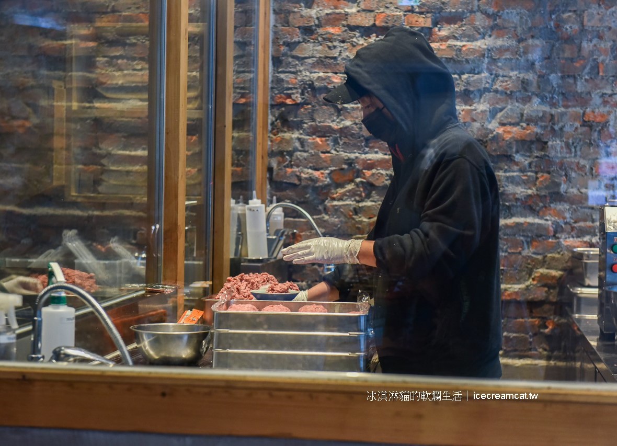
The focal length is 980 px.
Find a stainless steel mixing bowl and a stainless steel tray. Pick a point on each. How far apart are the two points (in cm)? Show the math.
Stainless steel mixing bowl: at (171, 342), depth ≈ 226.0 cm
Stainless steel tray: at (288, 361), depth ≈ 218.8 cm
Offset in the image plane ≈ 27.3 cm
Depth offset = 226.0 − 218.8 = 7.2 cm
Total distance = √(offset in the image plane² + depth offset²) = √(27.3² + 7.2²) = 28.2 cm
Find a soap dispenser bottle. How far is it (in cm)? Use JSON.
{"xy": [57, 318], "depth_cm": 213.7}
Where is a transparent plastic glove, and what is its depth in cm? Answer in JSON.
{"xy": [323, 251], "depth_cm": 276.2}
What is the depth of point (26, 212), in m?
2.337
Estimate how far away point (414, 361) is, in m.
2.213
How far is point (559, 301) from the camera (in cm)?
292.4
